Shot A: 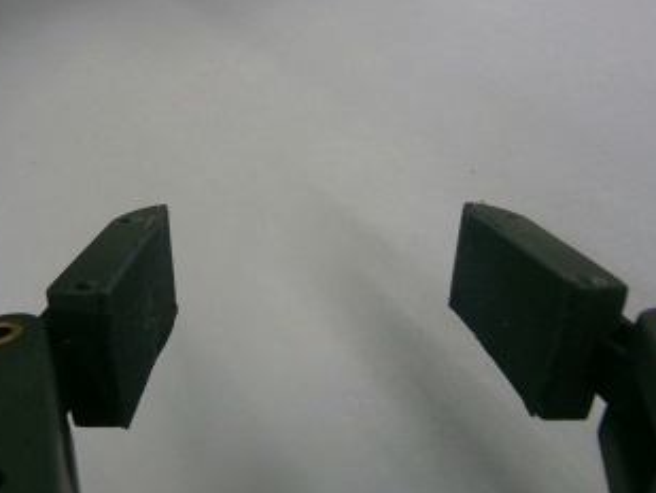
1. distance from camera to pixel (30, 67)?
25.6 centimeters
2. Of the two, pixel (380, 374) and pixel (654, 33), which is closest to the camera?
pixel (380, 374)
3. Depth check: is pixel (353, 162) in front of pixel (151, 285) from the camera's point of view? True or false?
false
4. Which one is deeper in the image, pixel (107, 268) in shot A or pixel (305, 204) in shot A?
pixel (305, 204) in shot A
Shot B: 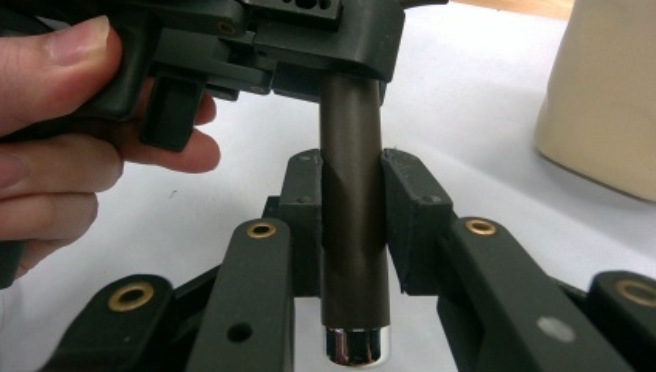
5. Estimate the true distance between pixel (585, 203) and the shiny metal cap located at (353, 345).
17.1 centimeters
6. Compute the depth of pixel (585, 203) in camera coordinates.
18.6 centimeters
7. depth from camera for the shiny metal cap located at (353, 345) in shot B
8.9 centimeters
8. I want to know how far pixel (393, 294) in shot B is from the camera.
17.3 centimeters
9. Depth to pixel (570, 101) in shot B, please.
17.1 centimeters
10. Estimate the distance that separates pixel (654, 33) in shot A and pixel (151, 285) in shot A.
19.5 centimeters
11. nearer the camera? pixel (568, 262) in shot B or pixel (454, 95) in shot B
pixel (568, 262) in shot B
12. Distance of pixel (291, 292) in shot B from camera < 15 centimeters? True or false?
true
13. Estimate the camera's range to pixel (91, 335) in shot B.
5.0 centimeters
